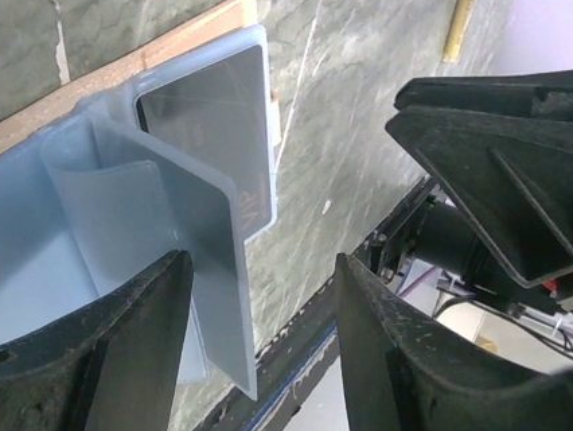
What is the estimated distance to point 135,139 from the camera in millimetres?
138

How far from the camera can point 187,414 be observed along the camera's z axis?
27.8 centimetres

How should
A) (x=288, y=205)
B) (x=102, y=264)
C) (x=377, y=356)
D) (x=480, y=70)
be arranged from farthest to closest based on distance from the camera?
(x=480, y=70)
(x=288, y=205)
(x=102, y=264)
(x=377, y=356)

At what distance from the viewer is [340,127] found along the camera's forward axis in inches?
12.35

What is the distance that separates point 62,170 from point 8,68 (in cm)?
2.8

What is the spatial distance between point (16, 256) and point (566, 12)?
0.687 meters

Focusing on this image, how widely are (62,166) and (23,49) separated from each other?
31 millimetres

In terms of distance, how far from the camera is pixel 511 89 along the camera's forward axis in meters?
0.187

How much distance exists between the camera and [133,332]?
0.095 meters

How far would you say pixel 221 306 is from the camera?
0.149 m

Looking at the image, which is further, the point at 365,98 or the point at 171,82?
the point at 365,98

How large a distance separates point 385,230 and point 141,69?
33.9 cm

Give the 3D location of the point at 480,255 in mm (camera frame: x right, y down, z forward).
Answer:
(178, 36, 485)

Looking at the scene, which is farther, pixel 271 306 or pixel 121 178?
pixel 271 306

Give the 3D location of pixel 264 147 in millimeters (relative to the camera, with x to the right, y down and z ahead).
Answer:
(-9, -28, 213)

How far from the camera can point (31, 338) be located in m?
0.086

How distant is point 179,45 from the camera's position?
0.166 m

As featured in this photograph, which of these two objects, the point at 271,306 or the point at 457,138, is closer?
the point at 457,138

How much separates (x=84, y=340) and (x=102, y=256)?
0.072m

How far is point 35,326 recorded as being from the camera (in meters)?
0.154

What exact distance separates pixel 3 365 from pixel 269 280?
0.236m

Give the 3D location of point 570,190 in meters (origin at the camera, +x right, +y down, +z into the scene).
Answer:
(0.097, -0.008, 0.179)

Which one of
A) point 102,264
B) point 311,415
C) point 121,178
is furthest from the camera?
point 311,415
